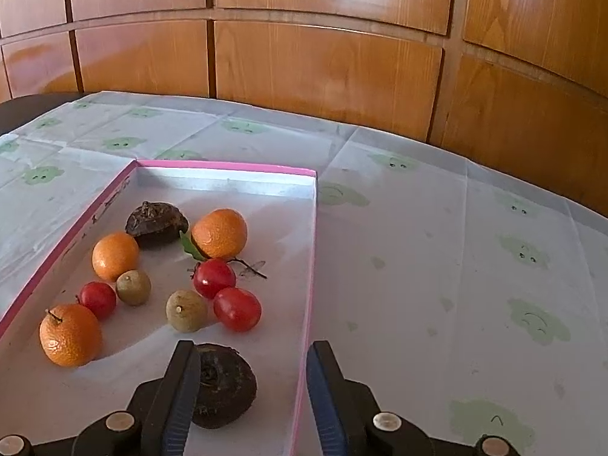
[request] Given the green leaf and the red fruit seen at x=97, y=297, return the one closer to the camera.
[reply] The red fruit is closer.
[request] Planning a pinch grasp: is the small red tomato seen at x=235, y=305 narrower than the 7 centimeters finger gap? Answer yes or no.
[reply] yes
[request] Next: the cloth seen at x=484, y=303 or the small red tomato seen at x=235, y=305, which is closer to the camera?
[reply] It looks like the small red tomato is nearer.
[request] What's the spatial distance between the cloth seen at x=484, y=303 and the red fruit seen at x=97, y=297?
[reply] Looks like 29.4 centimeters.
